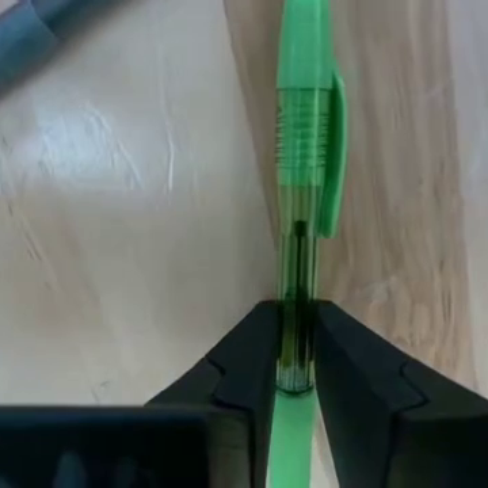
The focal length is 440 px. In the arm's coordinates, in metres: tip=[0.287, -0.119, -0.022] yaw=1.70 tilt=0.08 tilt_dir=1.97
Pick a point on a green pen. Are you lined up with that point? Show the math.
Green pen: pixel (304, 122)
Where the gripper would land: (295, 324)
Offset right in the image ≈ -0.002 m
Offset up in the image ≈ 0.049 m
Image right, in the arm's axes = (cos(yaw), sin(yaw)) = (cos(1.70), sin(1.70)) = (-0.129, 0.992)
Image up, in the arm's axes = (-sin(yaw), cos(yaw)) = (-0.992, -0.129)
Move = offset right × image right + offset up × image up = -0.002 × (-0.129, 0.992) + 0.049 × (-0.992, -0.129) = (-0.048, -0.008) m
Goal = tip + move = (0.287, -0.119) + (-0.048, -0.008) = (0.239, -0.127) m
Length of the move = √((-0.048)² + (-0.008)²) = 0.049 m
Lined up (within 0.02 m)? 0.049 ≥ 0.02, so no
